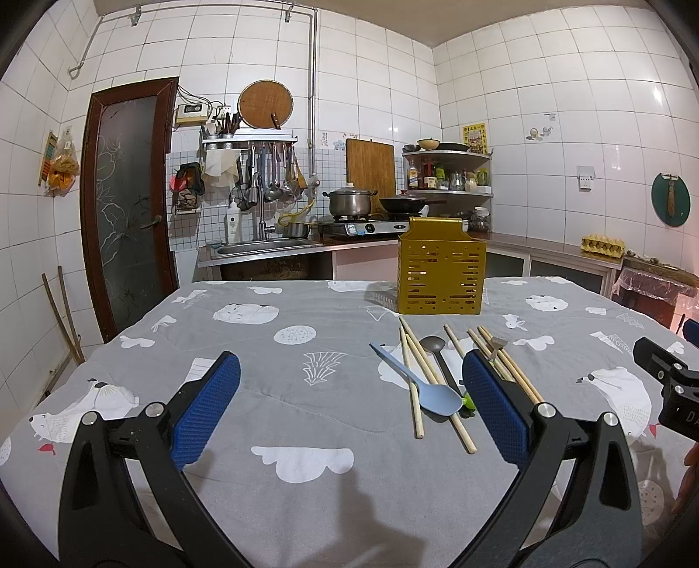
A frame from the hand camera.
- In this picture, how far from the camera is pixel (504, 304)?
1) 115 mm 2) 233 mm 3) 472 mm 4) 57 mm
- 3)
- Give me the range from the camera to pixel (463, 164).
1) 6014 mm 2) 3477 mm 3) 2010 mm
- 3)
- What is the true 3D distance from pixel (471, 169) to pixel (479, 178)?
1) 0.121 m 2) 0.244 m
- 1)
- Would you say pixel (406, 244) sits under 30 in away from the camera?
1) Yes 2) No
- 1)
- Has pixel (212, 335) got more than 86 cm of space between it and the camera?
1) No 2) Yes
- 1)
